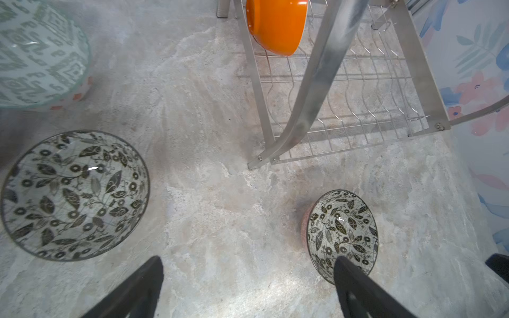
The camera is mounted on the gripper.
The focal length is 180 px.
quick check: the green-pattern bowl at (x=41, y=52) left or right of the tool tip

Should be left.

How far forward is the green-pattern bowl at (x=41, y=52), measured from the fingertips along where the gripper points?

7.7 in along the approach axis.

